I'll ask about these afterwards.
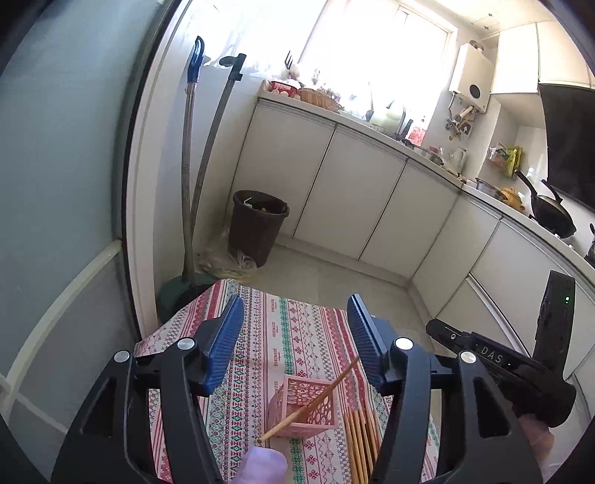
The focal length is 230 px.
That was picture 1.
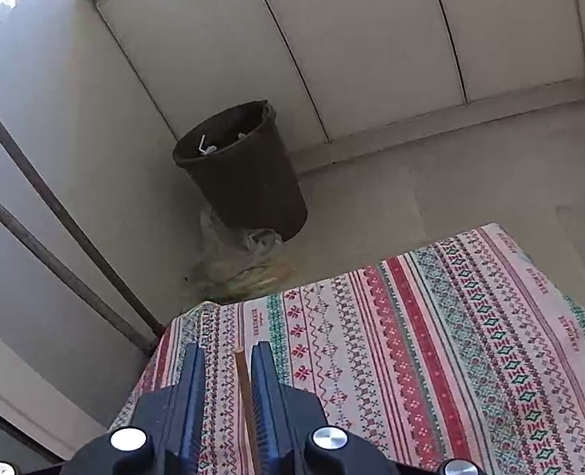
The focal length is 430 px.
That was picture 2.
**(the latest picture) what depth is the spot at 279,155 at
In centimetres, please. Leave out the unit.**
96.0

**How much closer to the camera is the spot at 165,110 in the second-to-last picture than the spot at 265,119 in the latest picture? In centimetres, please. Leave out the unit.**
67.4

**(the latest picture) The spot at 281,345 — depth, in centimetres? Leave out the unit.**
45.7

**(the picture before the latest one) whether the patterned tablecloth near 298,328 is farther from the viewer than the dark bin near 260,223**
no

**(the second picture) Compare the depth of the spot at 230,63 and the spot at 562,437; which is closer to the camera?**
spot at 562,437

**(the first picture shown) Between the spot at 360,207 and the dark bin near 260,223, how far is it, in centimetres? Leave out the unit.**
53.9

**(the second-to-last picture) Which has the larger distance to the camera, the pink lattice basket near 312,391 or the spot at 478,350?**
pink lattice basket near 312,391

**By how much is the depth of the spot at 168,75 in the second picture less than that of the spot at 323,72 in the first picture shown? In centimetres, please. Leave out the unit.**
31.6

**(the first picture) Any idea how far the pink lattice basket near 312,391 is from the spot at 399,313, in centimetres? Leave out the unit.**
102.6

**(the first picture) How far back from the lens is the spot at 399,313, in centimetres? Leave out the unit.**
113.7

